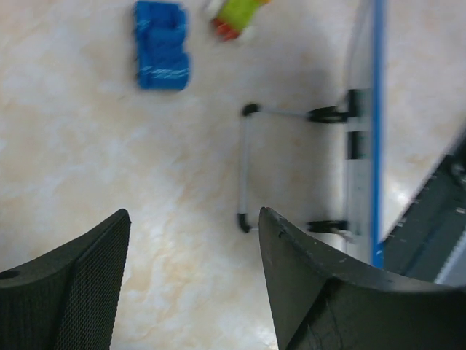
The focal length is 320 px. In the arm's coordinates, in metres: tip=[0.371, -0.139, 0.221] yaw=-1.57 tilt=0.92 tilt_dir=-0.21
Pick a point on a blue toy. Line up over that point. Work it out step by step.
Blue toy: at (160, 16)
Going straight down, the gripper lands at: (145, 196)
Offset right in the picture ≈ 0.011 m
Offset up in the picture ≈ 0.192 m
Picture right, in the arm's axes = (cos(yaw), sin(yaw)) = (cos(-1.57), sin(-1.57)) = (0.001, -1.000)
Picture up, in the arm's axes = (-sin(yaw), cos(yaw)) = (1.000, 0.001)
Move = offset right × picture right + offset up × picture up = 0.011 × (0.001, -1.000) + 0.192 × (1.000, 0.001) = (0.192, -0.011) m
New position = tip + move = (0.371, -0.139) + (0.192, -0.011) = (0.563, -0.150) m
Length of the move = √(0.192² + (-0.011)²) = 0.192 m
Already lined up (within 0.02 m)? 0.192 ≥ 0.02, so no
